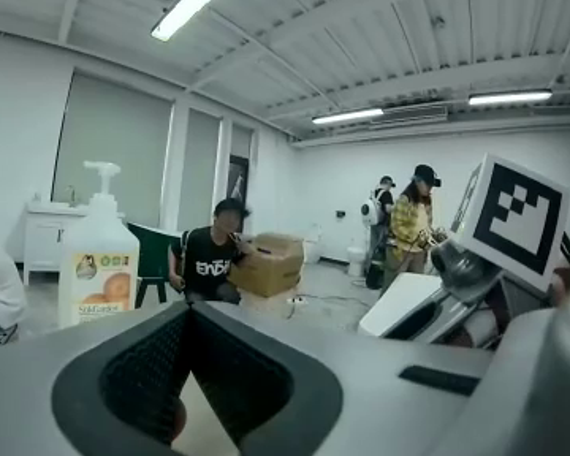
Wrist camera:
The spot at pixel (98, 87) is how far from the camera, in m?

1.94

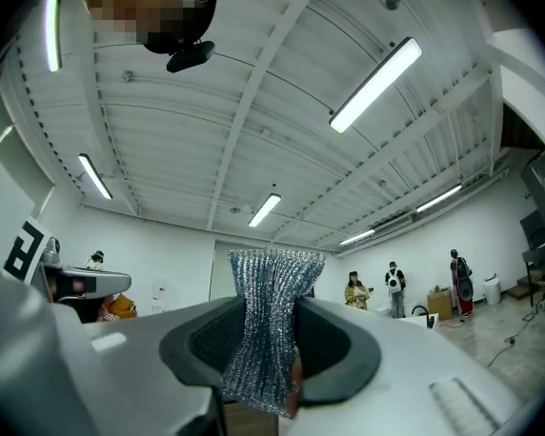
The spot at pixel (257, 163) is how far from the camera, in m?

1.97

